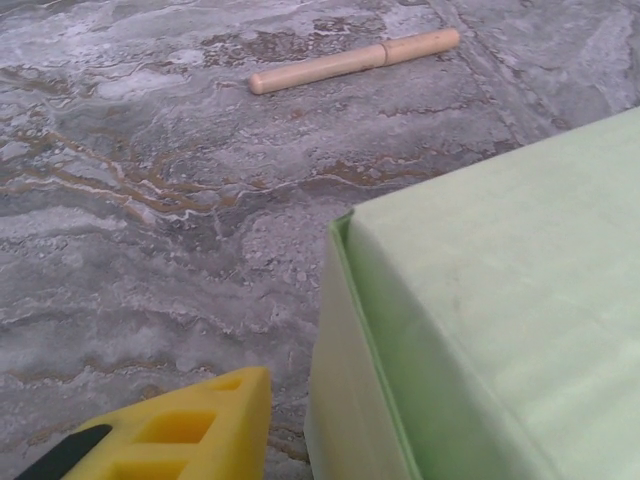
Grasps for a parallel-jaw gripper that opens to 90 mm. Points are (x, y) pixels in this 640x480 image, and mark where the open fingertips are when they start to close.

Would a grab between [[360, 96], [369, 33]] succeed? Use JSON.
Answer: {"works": false, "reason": "slips"}

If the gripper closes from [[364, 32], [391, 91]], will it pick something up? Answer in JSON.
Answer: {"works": true}

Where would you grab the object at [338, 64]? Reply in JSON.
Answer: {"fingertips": [[351, 41], [383, 84]]}

